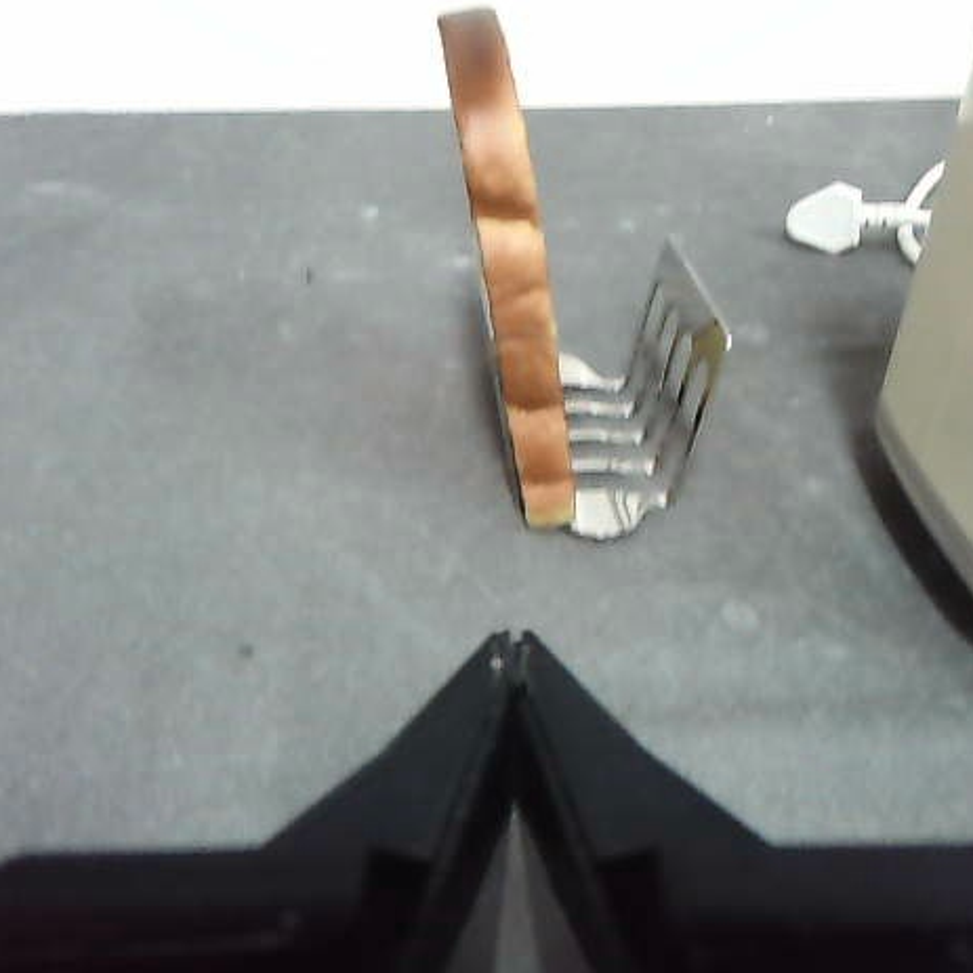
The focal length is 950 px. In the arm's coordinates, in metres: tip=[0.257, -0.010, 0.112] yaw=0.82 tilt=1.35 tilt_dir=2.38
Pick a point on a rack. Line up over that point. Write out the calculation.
Rack: pixel (652, 417)
Where the gripper would land: below the picture
Offset right in the picture ≈ 0.056 m
Offset up in the picture ≈ 0.220 m
Picture right, in the arm's axes = (cos(yaw), sin(yaw)) = (cos(0.82), sin(0.82)) = (0.682, 0.731)
Picture up, in the arm's axes = (-sin(yaw), cos(yaw)) = (-0.731, 0.682)
Move = offset right * picture right + offset up * picture up = 0.056 * (0.682, 0.731) + 0.220 * (-0.731, 0.682) = (-0.123, 0.191) m
New position = tip + move = (0.257, -0.010) + (-0.123, 0.191) = (0.134, 0.181) m
Length of the move = sqrt((-0.123)^2 + 0.191^2) = 0.227 m
Lined up to begin with (within 0.02 m)? 0.227 >= 0.02, so no
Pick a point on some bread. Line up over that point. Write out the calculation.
Bread: pixel (507, 249)
Where the gripper would land: below the picture
Offset right in the picture ≈ -0.001 m
Offset up in the picture ≈ 0.149 m
Picture right, in the arm's axes = (cos(yaw), sin(yaw)) = (cos(0.82), sin(0.82)) = (0.682, 0.731)
Picture up, in the arm's axes = (-sin(yaw), cos(yaw)) = (-0.731, 0.682)
Move = offset right * picture right + offset up * picture up = -0.001 * (0.682, 0.731) + 0.149 * (-0.731, 0.682) = (-0.110, 0.101) m
New position = tip + move = (0.257, -0.010) + (-0.110, 0.101) = (0.147, 0.091) m
Length of the move = sqrt((-0.110)^2 + 0.101^2) = 0.149 m
Lined up to begin with (within 0.02 m)? 0.149 >= 0.02, so no
